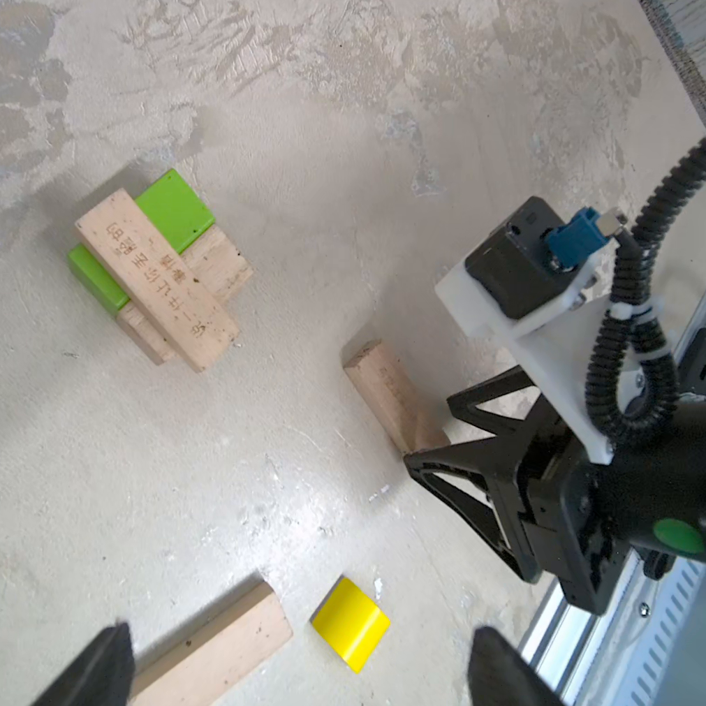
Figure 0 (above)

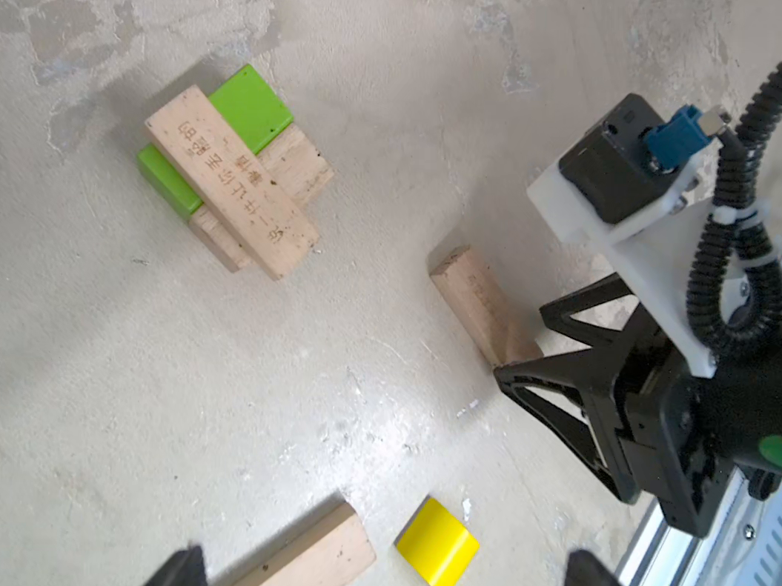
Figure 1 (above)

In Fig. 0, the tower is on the left.
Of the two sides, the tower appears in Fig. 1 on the left.
